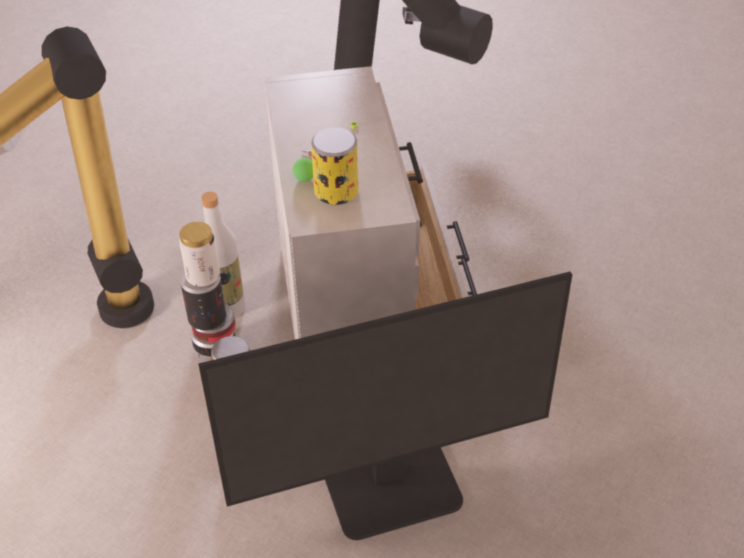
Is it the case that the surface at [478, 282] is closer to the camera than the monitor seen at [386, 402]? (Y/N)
N
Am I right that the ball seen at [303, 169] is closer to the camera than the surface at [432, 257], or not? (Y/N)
Y
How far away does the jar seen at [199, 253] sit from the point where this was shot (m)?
1.90
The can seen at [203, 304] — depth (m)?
1.98
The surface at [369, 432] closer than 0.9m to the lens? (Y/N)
N
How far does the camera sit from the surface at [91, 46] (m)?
1.79
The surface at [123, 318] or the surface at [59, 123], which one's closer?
surface at [123, 318]
